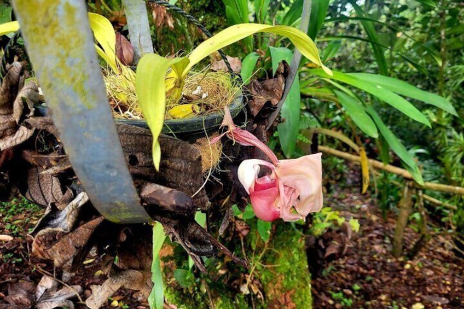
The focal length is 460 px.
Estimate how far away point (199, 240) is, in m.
0.455
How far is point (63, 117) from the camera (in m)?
0.321
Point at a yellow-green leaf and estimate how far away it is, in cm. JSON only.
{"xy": [249, 31], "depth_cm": 44.3}
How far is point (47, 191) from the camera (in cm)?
45.0
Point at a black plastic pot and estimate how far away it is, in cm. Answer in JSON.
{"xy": [181, 124], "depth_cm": 42.7}
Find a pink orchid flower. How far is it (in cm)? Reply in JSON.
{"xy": [280, 180], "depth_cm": 44.1}
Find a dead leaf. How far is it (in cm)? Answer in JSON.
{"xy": [63, 242], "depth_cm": 39.3}
